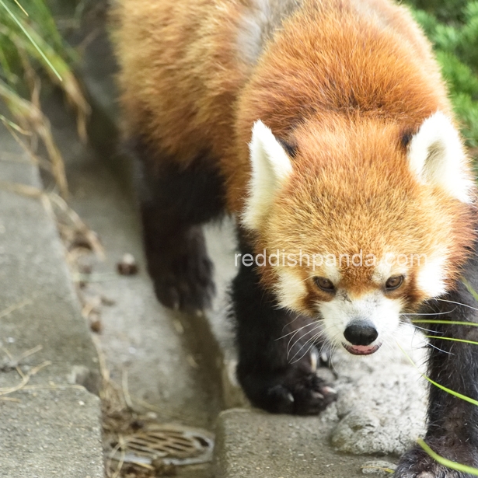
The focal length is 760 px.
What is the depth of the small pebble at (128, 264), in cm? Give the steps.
Edges: (127, 252), (127, 275)
Physical span ~ 13.4 cm
Span in the image = 275 - 252 = 23 px
Distance = focal length * physical span / span in the image = 760 * 13.4 / 23 = 442.8 cm
